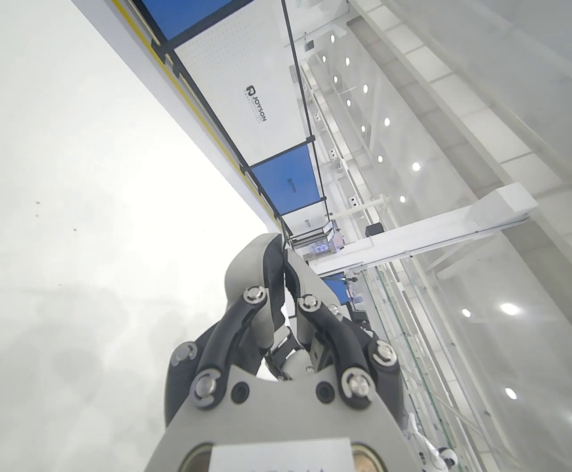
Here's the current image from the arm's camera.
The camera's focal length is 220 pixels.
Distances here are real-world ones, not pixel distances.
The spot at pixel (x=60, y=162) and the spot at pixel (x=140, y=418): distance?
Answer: 0.240 m.
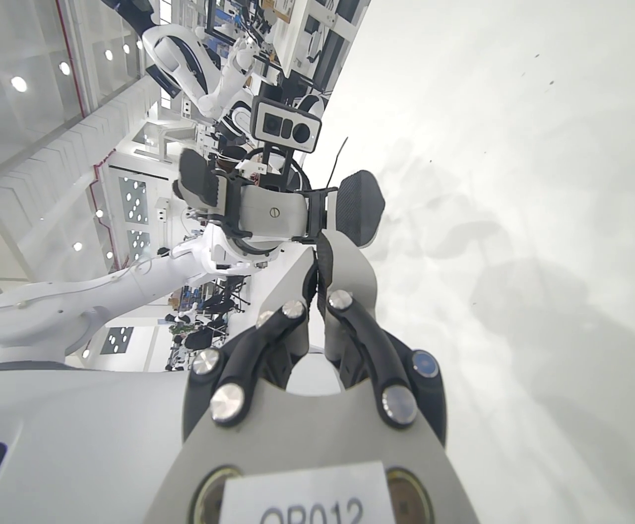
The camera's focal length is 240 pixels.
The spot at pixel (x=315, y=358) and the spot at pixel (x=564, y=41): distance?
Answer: 0.518 m.
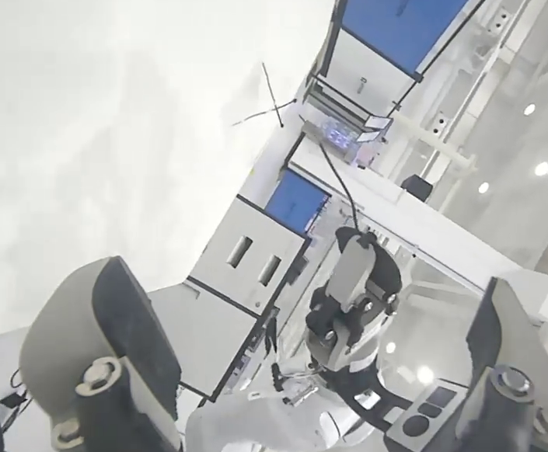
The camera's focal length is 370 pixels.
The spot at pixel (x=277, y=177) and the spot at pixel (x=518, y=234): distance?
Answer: 3.187 m.
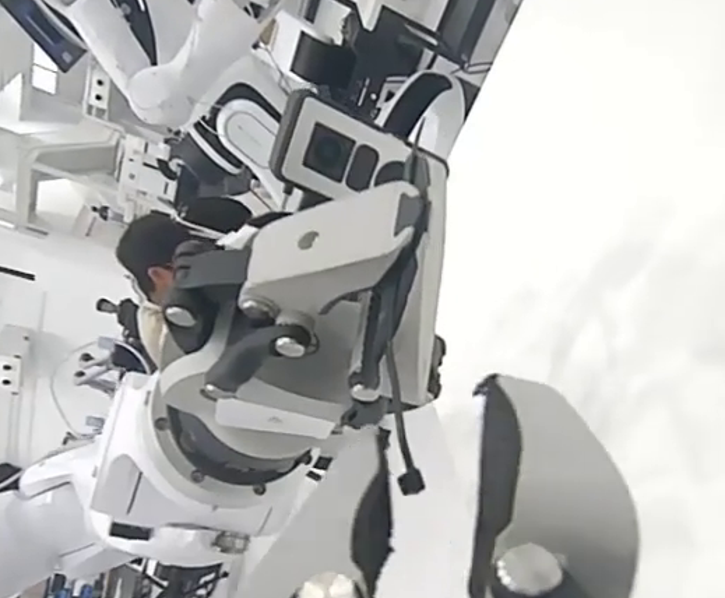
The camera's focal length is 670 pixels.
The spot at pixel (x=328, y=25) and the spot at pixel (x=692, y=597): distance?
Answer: 3.370 m.
